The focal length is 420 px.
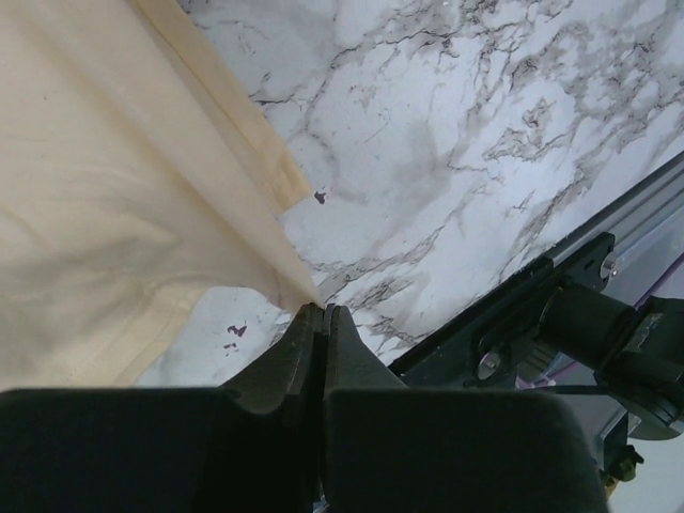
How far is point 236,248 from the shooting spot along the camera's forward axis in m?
0.194

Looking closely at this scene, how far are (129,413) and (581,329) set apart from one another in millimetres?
380

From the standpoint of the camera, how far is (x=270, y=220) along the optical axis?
19.5cm

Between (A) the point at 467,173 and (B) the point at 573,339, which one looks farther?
(B) the point at 573,339

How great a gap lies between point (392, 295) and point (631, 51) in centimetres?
27.2

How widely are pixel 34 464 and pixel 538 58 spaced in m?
0.311

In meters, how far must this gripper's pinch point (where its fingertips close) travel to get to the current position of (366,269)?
0.101

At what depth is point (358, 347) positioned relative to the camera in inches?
3.94

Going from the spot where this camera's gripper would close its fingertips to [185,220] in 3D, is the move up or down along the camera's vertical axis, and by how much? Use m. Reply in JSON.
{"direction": "up", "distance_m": 0.036}

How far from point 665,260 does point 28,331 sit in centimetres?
67.3

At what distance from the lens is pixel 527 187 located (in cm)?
31.0

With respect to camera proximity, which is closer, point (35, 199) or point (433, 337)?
point (35, 199)

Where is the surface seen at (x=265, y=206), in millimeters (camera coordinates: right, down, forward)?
(-36, -25, 191)

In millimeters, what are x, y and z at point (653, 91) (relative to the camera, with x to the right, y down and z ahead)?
(272, -150, 366)

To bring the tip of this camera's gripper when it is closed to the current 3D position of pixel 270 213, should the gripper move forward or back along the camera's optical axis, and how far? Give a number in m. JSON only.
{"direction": "forward", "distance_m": 0.045}

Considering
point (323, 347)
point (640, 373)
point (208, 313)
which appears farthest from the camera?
point (640, 373)

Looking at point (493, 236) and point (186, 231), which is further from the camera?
point (493, 236)

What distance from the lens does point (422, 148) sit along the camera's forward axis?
0.236m

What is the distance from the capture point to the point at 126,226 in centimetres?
16.5

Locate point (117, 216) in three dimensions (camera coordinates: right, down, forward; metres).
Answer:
(-0.089, -0.018, 0.161)

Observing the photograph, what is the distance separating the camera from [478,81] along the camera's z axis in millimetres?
242

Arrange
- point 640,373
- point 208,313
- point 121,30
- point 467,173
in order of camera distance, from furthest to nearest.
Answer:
1. point 640,373
2. point 467,173
3. point 208,313
4. point 121,30

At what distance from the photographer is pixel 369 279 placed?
0.824ft

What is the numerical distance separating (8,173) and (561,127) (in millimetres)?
327

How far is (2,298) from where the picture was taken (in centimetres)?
15.1

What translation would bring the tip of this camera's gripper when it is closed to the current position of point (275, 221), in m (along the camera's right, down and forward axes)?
(-0.026, -0.038, 0.048)

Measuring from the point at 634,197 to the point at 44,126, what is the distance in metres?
0.488
